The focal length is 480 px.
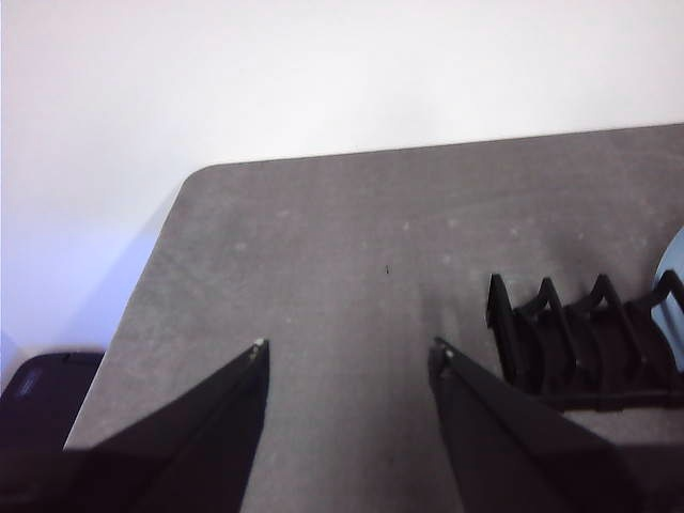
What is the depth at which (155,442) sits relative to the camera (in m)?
0.080

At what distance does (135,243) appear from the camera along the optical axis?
3.325 ft

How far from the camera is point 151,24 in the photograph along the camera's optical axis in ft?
2.350

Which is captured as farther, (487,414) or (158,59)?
(158,59)

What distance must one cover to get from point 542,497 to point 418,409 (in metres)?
0.445

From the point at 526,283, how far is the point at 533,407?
54.1 centimetres

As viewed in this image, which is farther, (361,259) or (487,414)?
(361,259)

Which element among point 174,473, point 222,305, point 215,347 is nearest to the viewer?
point 174,473

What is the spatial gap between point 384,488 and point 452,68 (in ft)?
1.991

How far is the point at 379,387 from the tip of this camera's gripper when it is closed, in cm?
40.6

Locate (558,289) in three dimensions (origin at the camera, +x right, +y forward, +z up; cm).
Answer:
(25.2, 59.0, -3.9)

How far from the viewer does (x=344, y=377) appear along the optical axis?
0.534 meters

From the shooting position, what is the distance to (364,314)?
1.950ft

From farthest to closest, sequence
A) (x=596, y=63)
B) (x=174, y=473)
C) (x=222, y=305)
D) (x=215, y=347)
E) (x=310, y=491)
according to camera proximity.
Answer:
(x=596, y=63)
(x=222, y=305)
(x=215, y=347)
(x=310, y=491)
(x=174, y=473)

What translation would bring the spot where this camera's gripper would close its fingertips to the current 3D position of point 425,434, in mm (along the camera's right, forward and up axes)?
(74, 346, -148)

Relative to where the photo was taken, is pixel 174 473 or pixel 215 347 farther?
pixel 215 347

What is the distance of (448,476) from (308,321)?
240 millimetres

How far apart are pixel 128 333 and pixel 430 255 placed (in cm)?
40.3

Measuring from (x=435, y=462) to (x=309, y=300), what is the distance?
0.821 ft

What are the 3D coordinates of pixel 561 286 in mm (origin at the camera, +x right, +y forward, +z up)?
(257, 592, -36)

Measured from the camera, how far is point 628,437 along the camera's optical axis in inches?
17.87

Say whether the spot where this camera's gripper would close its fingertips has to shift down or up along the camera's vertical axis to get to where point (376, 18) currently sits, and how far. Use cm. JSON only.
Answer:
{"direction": "up", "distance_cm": 37.2}

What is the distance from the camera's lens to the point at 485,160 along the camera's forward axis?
2.614 ft

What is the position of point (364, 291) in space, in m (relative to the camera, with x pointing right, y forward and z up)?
(0.019, 0.622, -0.044)

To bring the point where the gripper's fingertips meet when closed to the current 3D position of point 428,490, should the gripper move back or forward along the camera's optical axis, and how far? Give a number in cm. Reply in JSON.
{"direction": "forward", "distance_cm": 30.9}

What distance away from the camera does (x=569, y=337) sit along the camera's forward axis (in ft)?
1.476

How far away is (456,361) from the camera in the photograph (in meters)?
0.113
